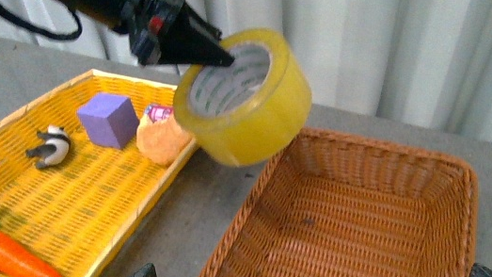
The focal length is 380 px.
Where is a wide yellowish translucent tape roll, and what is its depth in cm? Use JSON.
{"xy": [244, 109], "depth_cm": 29.7}
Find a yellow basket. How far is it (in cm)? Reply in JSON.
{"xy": [72, 213], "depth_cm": 50.5}
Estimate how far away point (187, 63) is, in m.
0.34
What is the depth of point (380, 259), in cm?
43.5
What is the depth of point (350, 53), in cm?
58.8
